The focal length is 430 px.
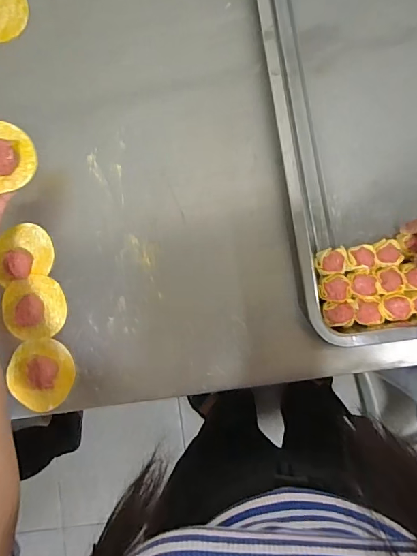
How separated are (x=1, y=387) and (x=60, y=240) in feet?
0.761

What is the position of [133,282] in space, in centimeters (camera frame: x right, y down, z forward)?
(-9.4, 0.4, 53.1)

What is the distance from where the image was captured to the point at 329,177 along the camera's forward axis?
52.4cm

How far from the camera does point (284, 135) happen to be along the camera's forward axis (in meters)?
0.484

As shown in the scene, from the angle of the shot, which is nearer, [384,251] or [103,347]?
[384,251]

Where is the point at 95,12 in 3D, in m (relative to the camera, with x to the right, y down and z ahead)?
(-0.155, -0.366, 0.566)

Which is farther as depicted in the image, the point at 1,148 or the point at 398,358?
the point at 398,358

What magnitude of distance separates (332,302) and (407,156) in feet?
0.692

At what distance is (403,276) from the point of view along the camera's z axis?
1.569 feet

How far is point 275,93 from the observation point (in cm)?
48.9

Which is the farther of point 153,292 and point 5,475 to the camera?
point 153,292

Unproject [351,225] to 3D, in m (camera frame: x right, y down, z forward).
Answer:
(0.173, -0.064, 0.514)

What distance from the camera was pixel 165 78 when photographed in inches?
21.06

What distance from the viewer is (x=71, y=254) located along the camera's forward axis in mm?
543

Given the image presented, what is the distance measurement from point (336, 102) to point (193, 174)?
20.5cm

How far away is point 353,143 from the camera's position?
20.79 inches

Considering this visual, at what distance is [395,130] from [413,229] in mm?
147

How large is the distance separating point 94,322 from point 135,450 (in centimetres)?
85.0

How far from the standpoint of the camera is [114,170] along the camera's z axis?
0.544 metres

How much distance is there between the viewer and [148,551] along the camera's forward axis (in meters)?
0.227

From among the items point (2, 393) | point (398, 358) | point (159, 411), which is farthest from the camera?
point (159, 411)

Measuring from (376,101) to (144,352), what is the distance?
0.430 meters

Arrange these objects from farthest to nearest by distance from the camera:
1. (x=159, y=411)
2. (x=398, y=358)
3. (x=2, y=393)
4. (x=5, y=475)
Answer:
(x=159, y=411), (x=398, y=358), (x=2, y=393), (x=5, y=475)
